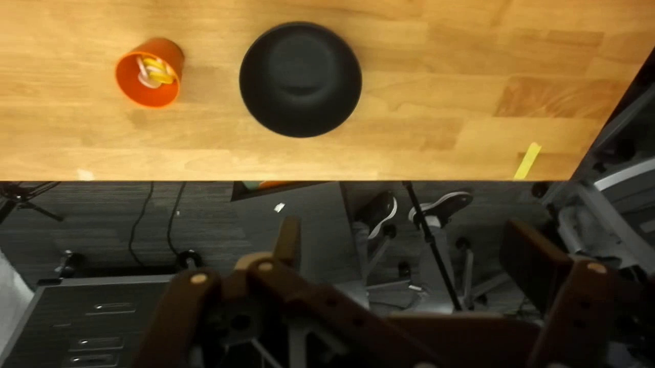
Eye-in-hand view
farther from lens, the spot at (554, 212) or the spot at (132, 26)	the spot at (554, 212)
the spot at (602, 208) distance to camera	111 cm
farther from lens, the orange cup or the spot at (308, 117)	the spot at (308, 117)
